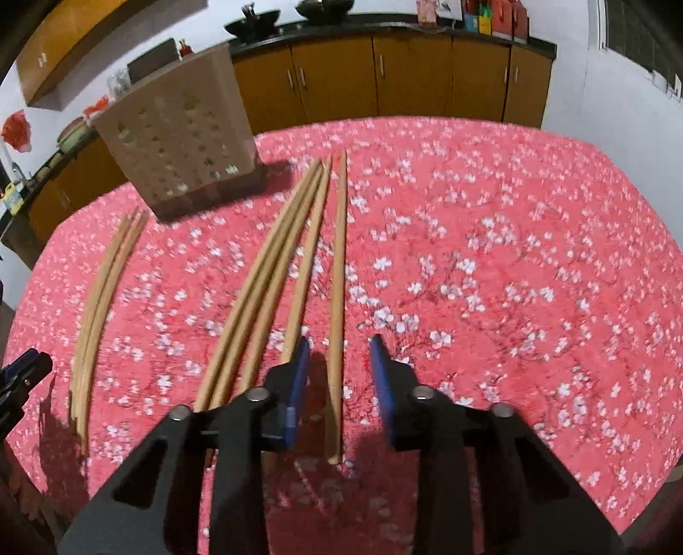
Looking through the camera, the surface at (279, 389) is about 8.3 cm away.
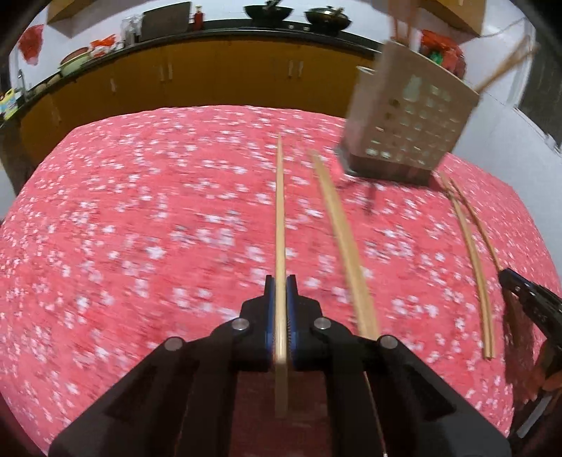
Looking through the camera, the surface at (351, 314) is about 12.3 cm away.
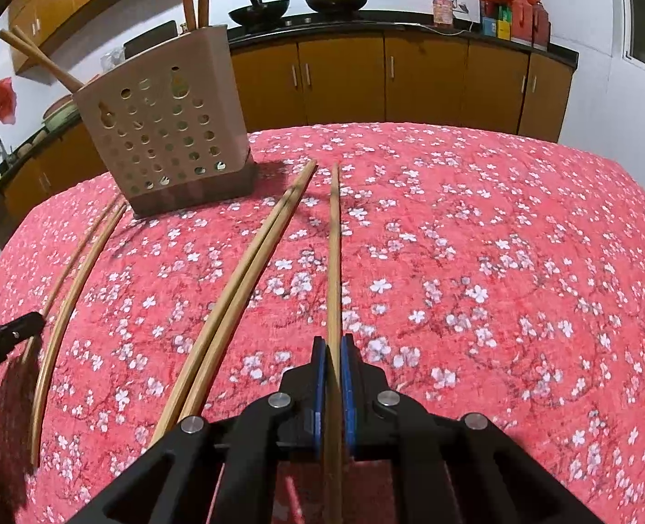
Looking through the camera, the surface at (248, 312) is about 14.8 cm away.
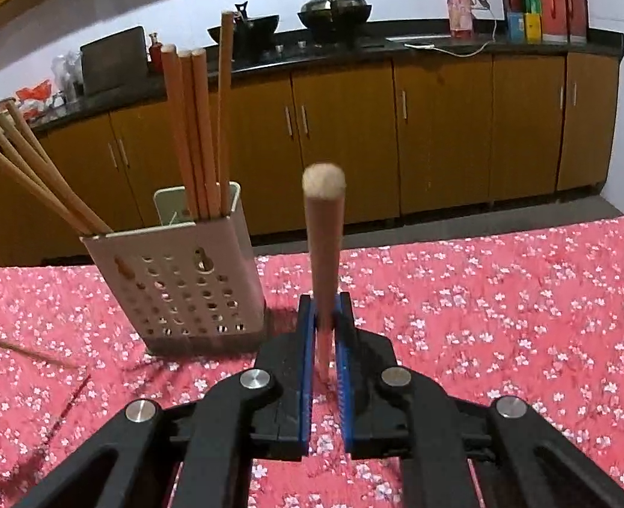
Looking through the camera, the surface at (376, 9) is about 152.3 cm away.
